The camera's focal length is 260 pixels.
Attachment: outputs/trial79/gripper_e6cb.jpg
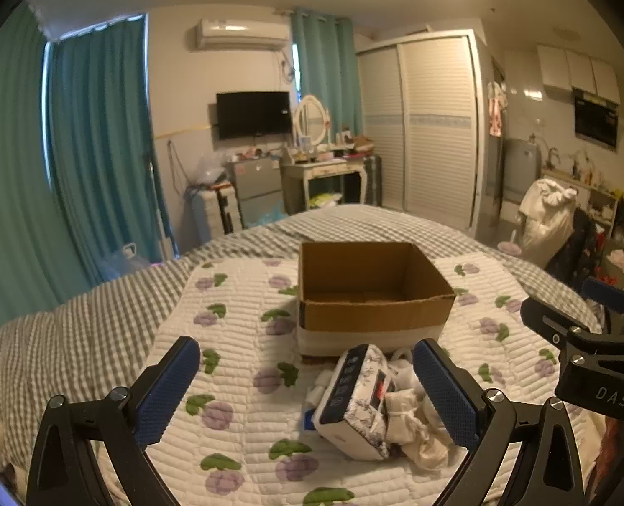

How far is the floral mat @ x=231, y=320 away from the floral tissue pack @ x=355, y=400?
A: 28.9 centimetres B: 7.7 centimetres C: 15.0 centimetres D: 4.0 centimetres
A: 28.9 centimetres

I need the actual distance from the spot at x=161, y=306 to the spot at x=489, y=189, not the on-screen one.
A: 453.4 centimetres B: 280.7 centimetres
B: 280.7 centimetres

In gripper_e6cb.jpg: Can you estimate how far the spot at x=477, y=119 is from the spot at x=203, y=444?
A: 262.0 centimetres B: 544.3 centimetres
A: 262.0 centimetres

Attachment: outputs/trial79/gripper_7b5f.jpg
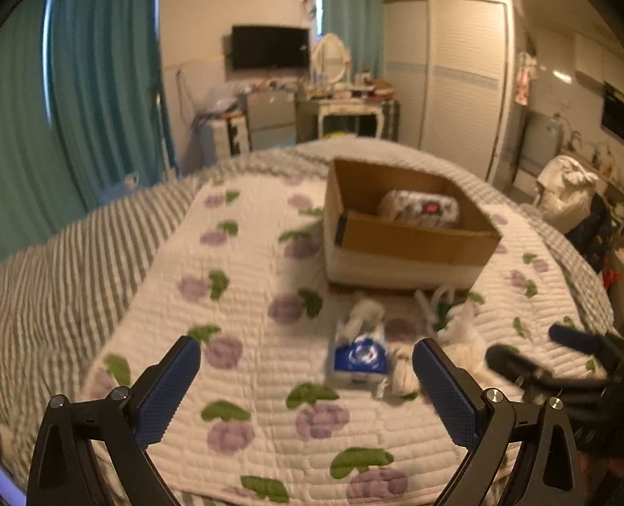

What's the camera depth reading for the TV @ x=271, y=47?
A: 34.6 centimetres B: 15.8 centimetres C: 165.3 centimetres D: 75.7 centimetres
C: 165.3 centimetres

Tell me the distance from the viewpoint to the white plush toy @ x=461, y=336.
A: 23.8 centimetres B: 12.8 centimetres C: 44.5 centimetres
A: 23.8 centimetres

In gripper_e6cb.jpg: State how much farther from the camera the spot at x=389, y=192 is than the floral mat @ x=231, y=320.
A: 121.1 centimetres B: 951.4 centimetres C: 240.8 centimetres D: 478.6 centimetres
C: 240.8 centimetres

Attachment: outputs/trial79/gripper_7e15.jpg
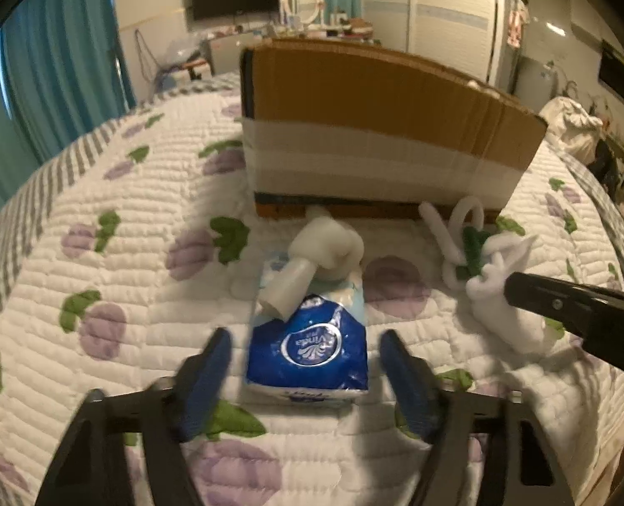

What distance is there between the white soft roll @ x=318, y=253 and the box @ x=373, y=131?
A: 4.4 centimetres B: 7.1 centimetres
B: 7.1 centimetres

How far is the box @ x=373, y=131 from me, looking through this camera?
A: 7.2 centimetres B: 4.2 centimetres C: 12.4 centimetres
C: 12.4 centimetres

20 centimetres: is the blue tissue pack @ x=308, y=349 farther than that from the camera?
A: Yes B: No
B: No

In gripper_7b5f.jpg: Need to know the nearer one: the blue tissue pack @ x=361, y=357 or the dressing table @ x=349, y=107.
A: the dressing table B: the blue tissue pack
B: the blue tissue pack

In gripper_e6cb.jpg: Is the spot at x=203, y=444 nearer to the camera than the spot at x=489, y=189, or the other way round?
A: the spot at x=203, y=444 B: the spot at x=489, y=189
A: the spot at x=203, y=444

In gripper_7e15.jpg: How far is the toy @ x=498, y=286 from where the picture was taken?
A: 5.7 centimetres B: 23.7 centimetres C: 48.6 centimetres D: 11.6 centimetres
D: 11.6 centimetres

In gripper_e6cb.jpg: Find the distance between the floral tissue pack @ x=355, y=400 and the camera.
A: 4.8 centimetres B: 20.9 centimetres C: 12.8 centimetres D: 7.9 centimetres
B: 20.9 centimetres

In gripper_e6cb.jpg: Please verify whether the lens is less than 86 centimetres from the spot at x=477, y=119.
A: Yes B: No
B: No

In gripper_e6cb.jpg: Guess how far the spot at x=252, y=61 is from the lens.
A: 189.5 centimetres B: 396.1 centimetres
A: 189.5 centimetres

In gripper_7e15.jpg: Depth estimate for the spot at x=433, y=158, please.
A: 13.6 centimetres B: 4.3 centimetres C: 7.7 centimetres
A: 13.6 centimetres

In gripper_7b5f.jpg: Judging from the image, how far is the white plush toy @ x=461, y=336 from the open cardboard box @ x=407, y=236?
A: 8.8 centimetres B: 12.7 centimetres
B: 12.7 centimetres

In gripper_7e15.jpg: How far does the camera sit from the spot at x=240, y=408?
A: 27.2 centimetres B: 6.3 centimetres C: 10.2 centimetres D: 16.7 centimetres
C: 10.2 centimetres

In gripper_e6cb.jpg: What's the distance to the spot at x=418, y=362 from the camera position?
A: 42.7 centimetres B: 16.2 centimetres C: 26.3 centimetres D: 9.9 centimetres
D: 9.9 centimetres

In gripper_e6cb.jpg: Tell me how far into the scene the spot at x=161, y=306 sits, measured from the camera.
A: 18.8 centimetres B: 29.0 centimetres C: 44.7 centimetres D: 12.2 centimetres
C: 44.7 centimetres

